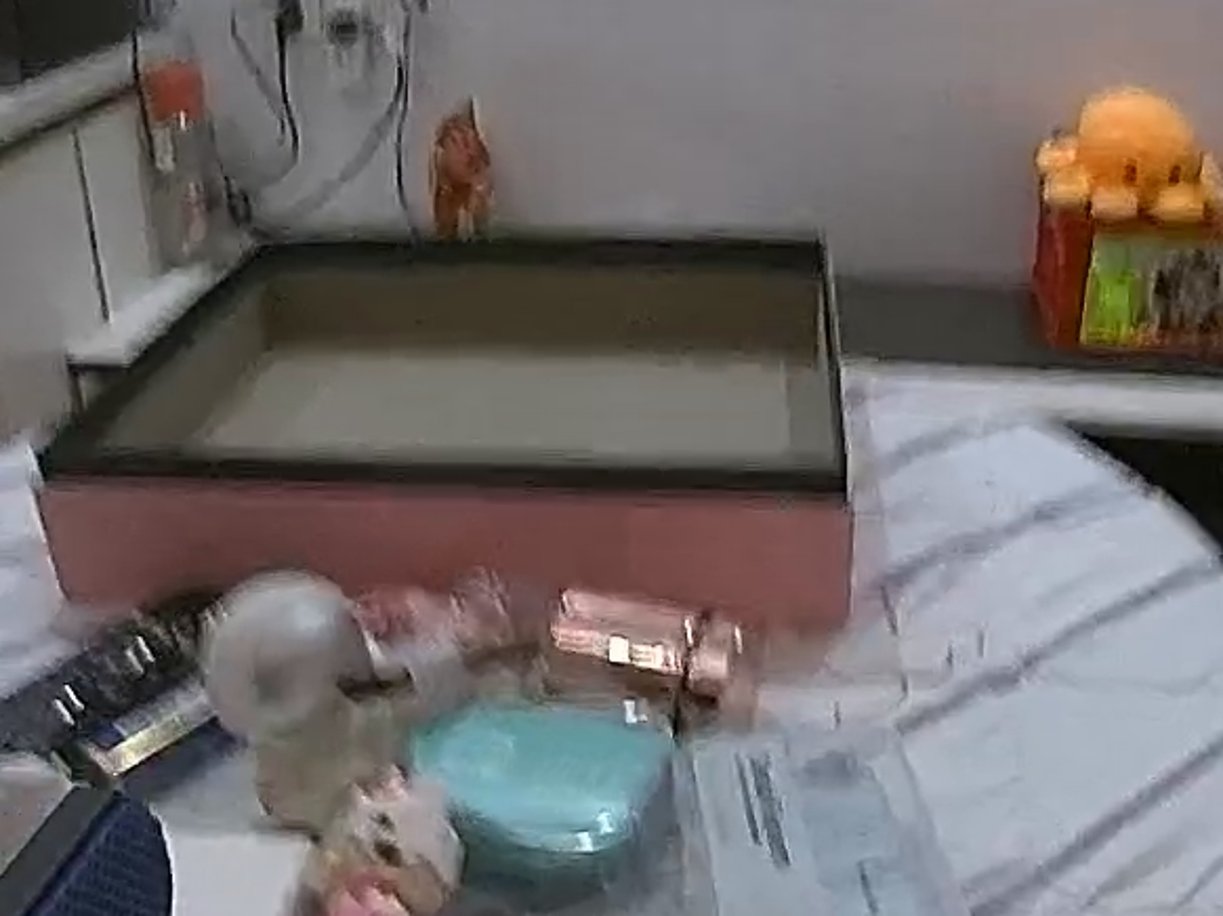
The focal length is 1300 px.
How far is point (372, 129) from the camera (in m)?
1.59
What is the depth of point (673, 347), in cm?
61.7
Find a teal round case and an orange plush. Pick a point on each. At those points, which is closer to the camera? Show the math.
Teal round case: pixel (545, 788), depth: about 31.0 cm
Orange plush: pixel (1129, 158), depth: about 132.0 cm
Comparison: 31.0 < 132.0
Closer: teal round case
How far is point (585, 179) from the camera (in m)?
1.60
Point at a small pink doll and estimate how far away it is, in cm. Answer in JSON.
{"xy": [372, 883], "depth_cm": 28.0}
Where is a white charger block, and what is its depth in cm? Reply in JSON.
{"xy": [225, 904], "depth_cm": 28.2}
